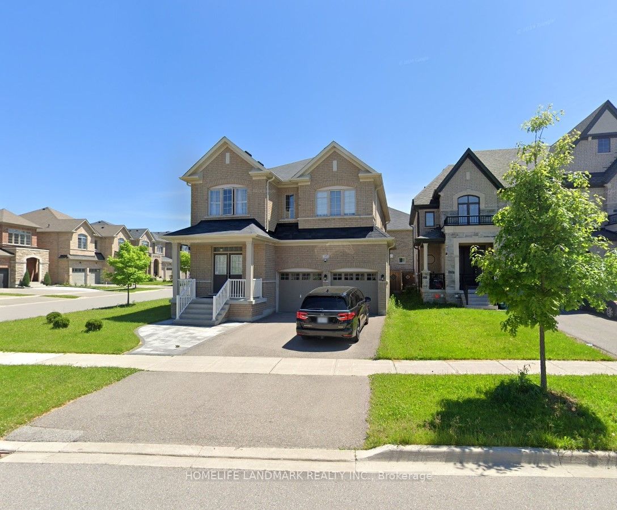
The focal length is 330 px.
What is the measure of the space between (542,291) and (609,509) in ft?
10.9

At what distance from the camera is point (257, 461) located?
4430 mm

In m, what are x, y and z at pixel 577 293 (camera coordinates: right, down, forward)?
(4.52, 0.64, 5.57)

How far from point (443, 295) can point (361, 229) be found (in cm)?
748

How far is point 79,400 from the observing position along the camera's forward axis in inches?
254

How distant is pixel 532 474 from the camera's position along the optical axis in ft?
13.4

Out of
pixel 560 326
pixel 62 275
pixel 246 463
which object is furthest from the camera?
pixel 62 275

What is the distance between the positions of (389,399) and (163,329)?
10683mm

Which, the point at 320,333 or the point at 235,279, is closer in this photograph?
the point at 320,333

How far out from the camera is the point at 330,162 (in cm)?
1827

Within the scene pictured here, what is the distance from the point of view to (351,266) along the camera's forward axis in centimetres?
1717

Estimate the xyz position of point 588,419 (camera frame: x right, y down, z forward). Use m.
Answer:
(4.36, 2.57, 5.16)

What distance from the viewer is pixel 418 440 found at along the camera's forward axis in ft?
15.2

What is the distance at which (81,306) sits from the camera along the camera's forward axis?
24000mm

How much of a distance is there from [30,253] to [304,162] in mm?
39603

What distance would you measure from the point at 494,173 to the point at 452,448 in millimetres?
24101

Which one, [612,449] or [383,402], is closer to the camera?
[612,449]

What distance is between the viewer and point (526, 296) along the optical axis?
19.3 ft

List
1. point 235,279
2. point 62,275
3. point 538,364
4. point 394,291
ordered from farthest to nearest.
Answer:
point 62,275 > point 394,291 > point 235,279 > point 538,364

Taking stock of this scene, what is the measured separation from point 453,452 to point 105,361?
8.88m

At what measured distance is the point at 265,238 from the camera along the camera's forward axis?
16047 mm

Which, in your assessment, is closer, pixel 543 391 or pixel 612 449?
pixel 612 449

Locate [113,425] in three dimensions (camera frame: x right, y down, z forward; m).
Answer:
(-3.19, 2.78, 5.43)
